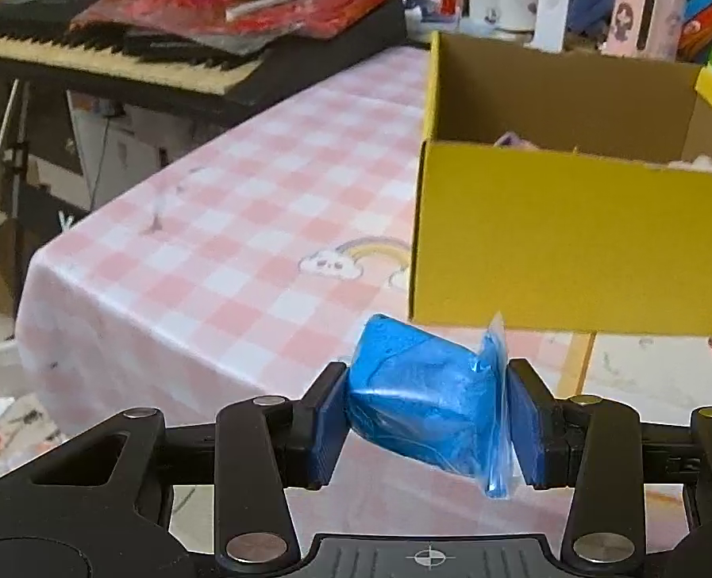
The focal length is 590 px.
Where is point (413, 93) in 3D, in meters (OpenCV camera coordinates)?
(0.062, -0.216, 0.630)

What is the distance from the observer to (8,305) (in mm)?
1354

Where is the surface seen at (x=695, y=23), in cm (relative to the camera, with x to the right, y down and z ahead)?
(44.0, -34.5, 62.6)

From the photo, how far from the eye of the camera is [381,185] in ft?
1.535

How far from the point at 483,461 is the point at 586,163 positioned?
7.23 inches

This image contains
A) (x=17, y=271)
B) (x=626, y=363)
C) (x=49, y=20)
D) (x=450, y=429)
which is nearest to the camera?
(x=450, y=429)

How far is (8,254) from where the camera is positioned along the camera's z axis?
1.272 meters

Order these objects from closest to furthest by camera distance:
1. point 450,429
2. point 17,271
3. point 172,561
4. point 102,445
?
point 172,561 < point 102,445 < point 450,429 < point 17,271

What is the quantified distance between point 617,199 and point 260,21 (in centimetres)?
53.0

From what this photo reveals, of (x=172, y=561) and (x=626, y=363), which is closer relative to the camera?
(x=172, y=561)

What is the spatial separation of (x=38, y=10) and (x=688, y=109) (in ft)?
3.462

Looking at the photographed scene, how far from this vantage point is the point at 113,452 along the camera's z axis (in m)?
0.091

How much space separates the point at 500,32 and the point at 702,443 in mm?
884

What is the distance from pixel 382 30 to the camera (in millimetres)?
747

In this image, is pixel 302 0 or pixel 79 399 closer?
pixel 79 399

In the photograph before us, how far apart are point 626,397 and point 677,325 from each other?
6.8 centimetres

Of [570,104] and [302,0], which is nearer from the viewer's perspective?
[570,104]

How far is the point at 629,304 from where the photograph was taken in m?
0.318

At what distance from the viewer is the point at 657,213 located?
0.276 m

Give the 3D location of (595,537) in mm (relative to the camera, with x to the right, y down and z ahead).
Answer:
(27, 30, 62)

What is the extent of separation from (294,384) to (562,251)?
0.520 feet

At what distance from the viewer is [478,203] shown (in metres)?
0.288

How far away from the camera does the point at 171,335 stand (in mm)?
336
